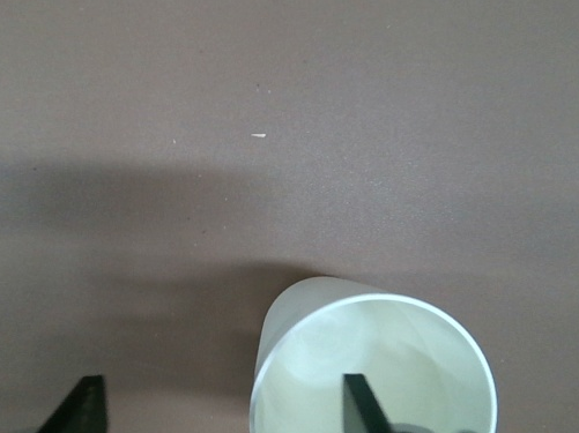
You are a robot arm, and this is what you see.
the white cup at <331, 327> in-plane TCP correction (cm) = right 4.8, up 0.6
